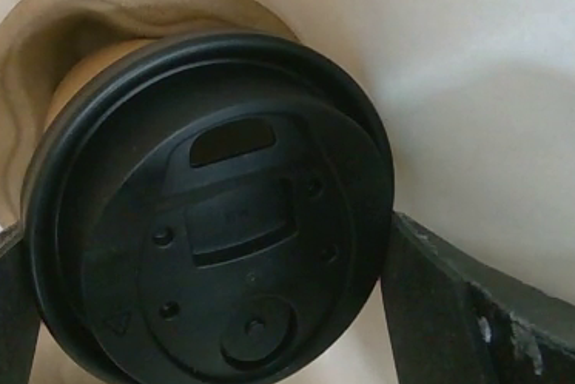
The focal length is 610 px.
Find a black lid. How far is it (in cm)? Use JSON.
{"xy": [208, 190], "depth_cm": 11.6}
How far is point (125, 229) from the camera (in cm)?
11.2
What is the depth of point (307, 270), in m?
0.127
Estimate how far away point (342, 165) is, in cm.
12.4
